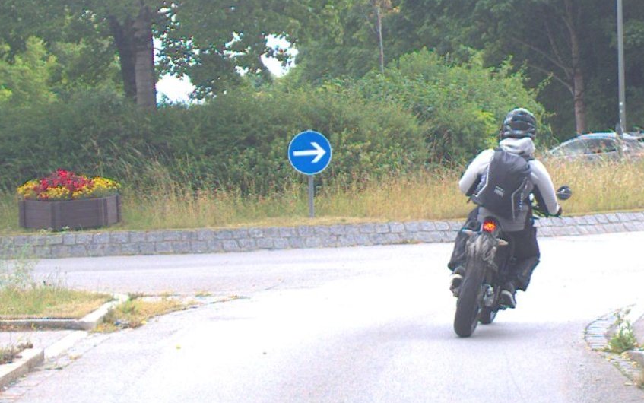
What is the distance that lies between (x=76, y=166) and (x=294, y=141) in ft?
10.8

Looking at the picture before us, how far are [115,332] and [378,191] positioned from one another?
50.9ft

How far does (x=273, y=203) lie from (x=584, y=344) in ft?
61.1

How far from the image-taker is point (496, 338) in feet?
66.8

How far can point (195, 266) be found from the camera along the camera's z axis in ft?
104

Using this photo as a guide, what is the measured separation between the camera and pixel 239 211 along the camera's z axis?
36.3 m

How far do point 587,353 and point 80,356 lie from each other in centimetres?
371

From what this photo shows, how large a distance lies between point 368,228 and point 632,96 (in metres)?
35.1

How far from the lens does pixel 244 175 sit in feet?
124

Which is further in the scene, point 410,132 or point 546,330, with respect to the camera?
point 410,132

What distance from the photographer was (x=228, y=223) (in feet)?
114

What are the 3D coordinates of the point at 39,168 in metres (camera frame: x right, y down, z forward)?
(-4.11, -0.48, 37.96)

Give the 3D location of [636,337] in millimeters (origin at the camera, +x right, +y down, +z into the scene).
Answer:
(2441, 1046, 20191)

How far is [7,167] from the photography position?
38.3 meters

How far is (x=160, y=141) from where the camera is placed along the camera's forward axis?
37.9m

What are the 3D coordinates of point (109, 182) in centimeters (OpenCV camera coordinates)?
(-287, -25, 3519)

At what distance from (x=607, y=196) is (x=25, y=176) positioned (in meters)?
8.49

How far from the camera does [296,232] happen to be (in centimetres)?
3413

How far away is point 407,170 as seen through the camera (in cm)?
3871
